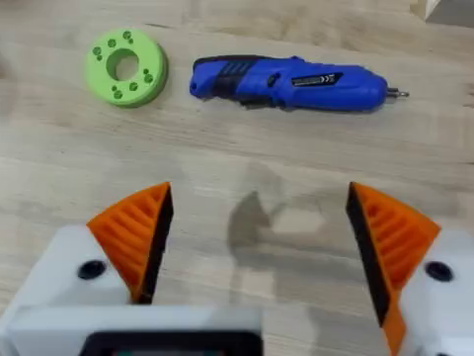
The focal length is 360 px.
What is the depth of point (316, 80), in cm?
35.8
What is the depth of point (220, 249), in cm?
39.6
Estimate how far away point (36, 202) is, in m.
0.42
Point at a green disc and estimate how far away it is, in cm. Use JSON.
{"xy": [123, 44], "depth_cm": 40.4}
